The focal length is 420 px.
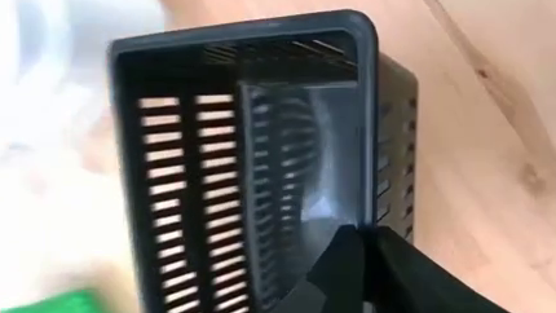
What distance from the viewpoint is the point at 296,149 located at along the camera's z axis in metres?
0.179

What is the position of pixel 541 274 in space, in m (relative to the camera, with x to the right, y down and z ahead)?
(0.135, 0.061, 0.197)

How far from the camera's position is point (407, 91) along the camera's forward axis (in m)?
0.131

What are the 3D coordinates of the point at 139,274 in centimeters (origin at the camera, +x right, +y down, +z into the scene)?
(-4.9, 4.3, 15.6)

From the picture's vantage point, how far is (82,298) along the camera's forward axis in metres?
0.335

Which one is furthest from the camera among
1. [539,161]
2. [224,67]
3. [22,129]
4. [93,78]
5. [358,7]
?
[22,129]

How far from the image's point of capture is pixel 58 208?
13.35 inches

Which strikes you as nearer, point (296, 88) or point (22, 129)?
point (296, 88)

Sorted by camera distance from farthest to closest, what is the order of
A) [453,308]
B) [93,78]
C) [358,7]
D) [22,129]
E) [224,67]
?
[22,129] > [93,78] > [358,7] > [224,67] > [453,308]

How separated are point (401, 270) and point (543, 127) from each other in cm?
15.4

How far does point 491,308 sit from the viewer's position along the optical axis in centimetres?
6.0

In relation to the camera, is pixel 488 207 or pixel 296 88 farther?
pixel 488 207

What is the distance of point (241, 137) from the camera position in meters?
0.184

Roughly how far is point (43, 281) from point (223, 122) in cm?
27.6

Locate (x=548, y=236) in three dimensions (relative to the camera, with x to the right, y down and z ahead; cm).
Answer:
(13.6, 4.0, 19.2)

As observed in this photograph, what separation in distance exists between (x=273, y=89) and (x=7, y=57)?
234 millimetres

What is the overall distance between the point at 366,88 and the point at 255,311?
0.130 m

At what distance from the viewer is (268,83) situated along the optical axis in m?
0.178

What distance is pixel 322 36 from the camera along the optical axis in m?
0.107

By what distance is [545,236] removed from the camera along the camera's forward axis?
0.633ft

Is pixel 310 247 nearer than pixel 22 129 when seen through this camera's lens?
Yes

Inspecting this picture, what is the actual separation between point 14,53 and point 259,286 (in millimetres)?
245

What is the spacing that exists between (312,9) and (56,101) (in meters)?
0.192
